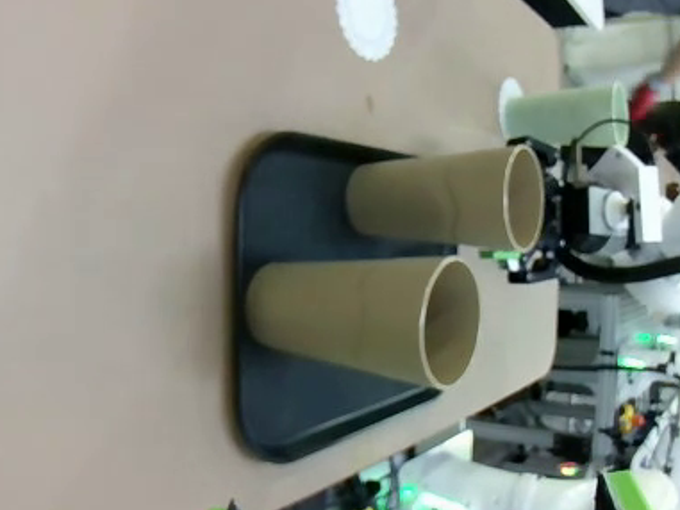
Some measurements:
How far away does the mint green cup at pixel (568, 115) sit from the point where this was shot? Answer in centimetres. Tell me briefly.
Approximately 79.5 cm.
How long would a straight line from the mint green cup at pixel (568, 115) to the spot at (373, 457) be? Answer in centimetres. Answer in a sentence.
It's about 49.7 cm.
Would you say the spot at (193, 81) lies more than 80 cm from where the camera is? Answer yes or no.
No
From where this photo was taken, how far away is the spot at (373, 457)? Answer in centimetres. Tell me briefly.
62.4 cm or so.
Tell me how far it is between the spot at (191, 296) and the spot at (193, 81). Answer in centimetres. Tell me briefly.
Around 14.9 cm, point to point.
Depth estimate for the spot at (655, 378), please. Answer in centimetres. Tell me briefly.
221.9 cm from the camera.
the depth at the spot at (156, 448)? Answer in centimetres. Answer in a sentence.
The depth is 41.7 cm.
